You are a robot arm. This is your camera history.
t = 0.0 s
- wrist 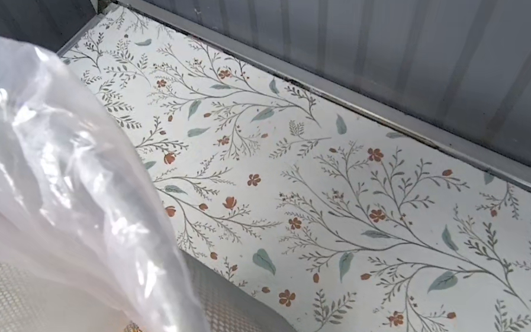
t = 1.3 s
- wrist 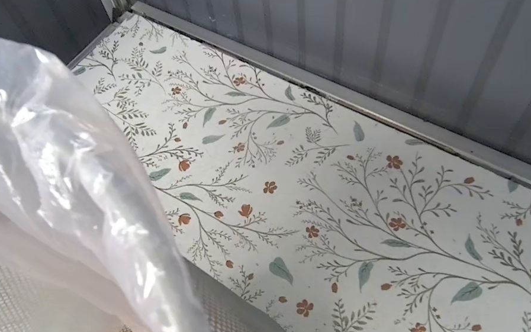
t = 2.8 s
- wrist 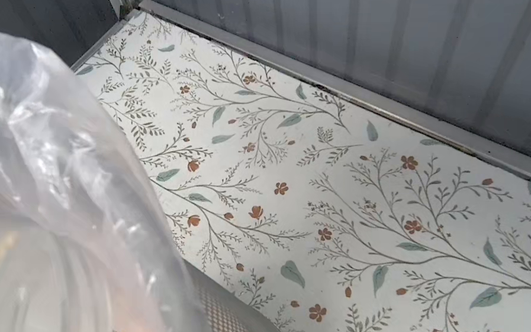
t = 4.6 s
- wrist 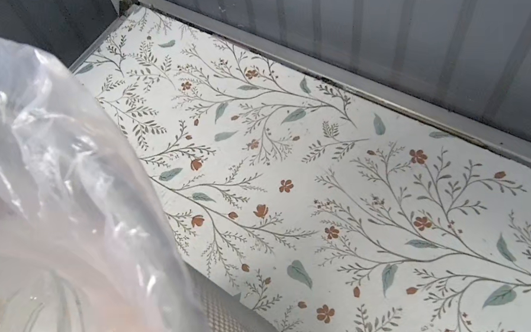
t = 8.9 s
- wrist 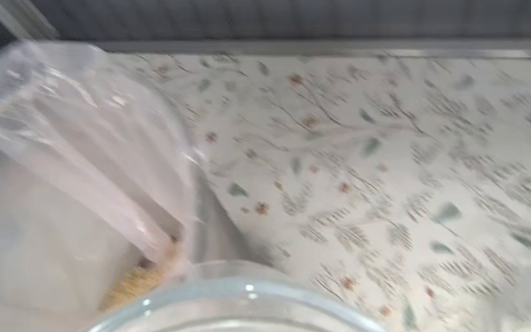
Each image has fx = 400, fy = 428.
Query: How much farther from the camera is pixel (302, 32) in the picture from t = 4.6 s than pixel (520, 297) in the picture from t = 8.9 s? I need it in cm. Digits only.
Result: 15.1
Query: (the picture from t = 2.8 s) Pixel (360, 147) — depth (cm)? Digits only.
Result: 49.1
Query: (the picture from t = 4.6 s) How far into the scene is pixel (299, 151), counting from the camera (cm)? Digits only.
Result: 48.7
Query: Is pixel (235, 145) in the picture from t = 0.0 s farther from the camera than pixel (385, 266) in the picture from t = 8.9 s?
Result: yes
